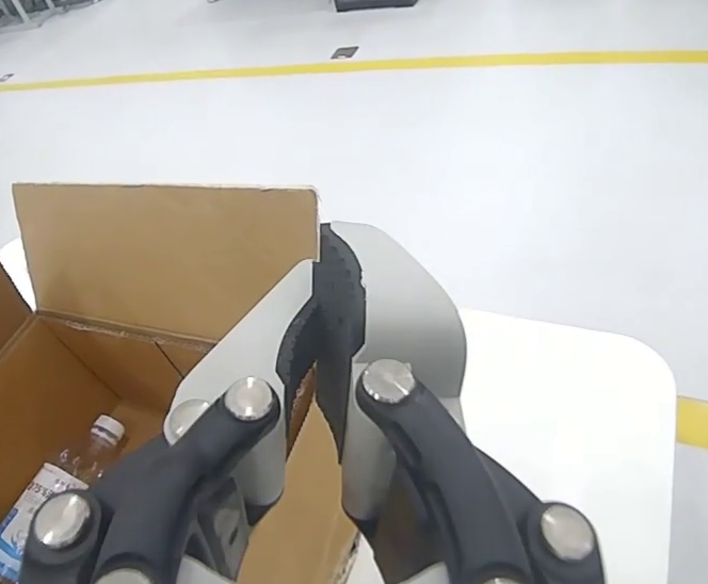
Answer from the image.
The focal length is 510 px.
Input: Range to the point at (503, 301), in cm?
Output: 128.6
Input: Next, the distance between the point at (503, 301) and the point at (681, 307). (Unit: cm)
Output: 39.4
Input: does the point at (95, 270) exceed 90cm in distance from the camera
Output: no
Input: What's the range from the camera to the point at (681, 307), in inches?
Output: 46.1
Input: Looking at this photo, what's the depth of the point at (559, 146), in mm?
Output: 1643
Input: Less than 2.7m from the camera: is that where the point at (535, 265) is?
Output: yes
